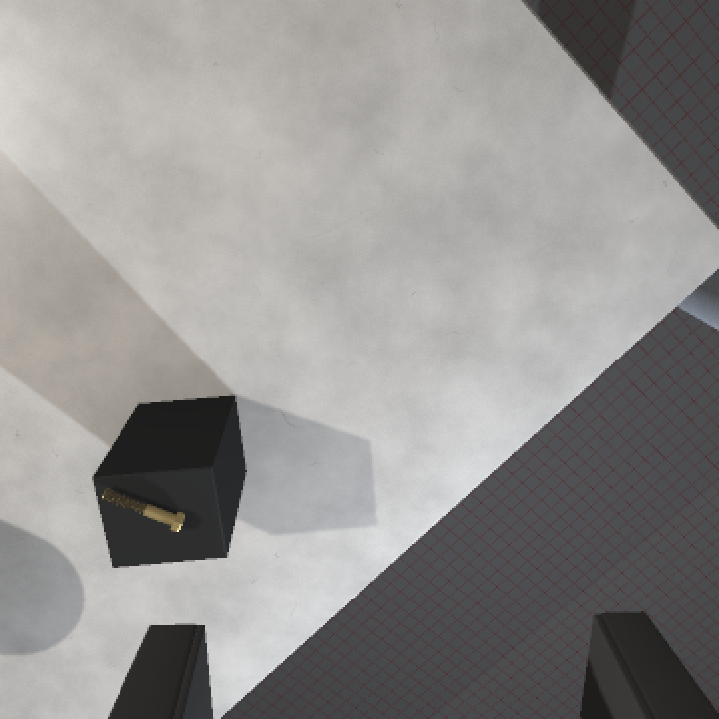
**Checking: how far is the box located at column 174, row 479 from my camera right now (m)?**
0.357 m

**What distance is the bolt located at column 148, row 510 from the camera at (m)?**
0.354 m

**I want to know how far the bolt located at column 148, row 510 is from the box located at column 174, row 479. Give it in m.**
0.020 m

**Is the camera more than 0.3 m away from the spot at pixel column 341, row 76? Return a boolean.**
True

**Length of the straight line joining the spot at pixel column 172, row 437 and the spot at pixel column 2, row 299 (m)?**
0.134 m

